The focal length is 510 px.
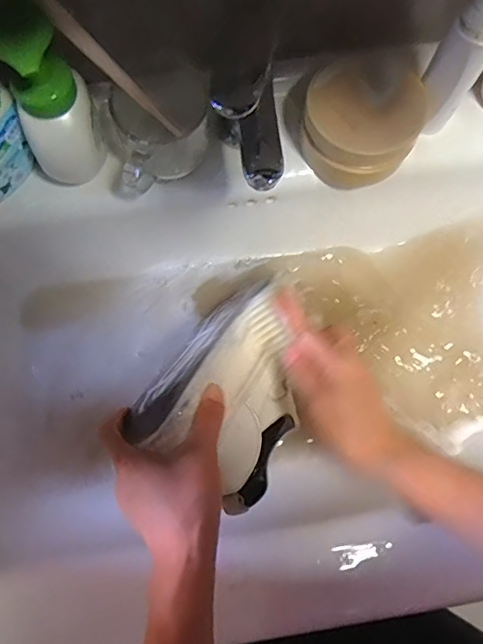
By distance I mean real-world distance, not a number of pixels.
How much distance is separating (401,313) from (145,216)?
300mm

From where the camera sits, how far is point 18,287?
521 mm

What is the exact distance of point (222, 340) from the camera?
41.6cm

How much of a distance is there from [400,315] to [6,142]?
0.43 meters

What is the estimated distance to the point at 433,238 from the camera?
59.0 cm

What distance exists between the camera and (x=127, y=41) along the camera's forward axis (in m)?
0.52

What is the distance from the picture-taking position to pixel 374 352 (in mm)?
563

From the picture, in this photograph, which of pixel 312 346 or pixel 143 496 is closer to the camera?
pixel 143 496

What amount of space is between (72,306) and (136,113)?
0.21 meters

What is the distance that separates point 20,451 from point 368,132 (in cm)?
43.8

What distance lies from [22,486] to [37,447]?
0.04m

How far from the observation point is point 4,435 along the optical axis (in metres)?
0.49

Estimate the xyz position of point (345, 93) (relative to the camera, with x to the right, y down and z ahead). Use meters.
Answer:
(0.091, -0.200, 0.451)

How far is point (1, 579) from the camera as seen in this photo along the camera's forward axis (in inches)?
16.99

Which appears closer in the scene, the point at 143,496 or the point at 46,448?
the point at 143,496

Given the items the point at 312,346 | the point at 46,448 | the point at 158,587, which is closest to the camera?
the point at 158,587

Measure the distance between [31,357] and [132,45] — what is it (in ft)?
1.10

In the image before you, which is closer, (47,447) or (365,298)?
(47,447)

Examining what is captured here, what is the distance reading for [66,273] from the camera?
538 millimetres

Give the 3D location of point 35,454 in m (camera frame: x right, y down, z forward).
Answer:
(-0.201, 0.129, 0.498)

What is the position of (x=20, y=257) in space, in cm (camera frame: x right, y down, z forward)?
(-22.5, -6.6, 51.9)

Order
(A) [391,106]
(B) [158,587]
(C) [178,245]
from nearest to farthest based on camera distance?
(B) [158,587]
(A) [391,106]
(C) [178,245]

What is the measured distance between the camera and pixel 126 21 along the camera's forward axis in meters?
0.51
